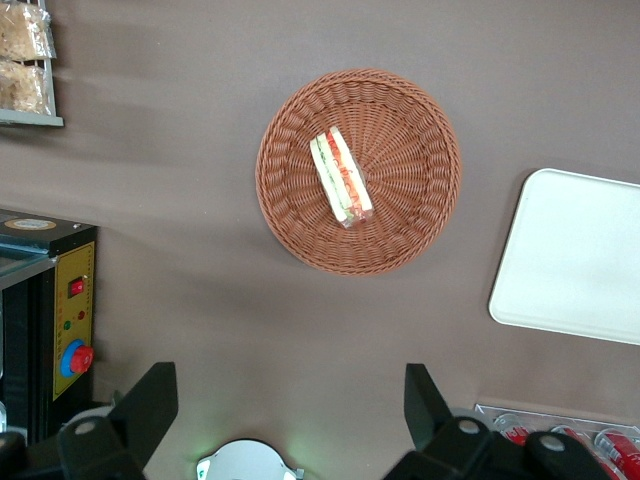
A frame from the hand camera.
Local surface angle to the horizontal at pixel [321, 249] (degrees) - 53°
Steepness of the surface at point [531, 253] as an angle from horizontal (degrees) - 1°
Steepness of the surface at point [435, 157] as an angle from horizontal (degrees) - 60°
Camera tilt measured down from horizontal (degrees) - 77°
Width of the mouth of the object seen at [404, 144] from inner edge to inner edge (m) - 0.273 meters
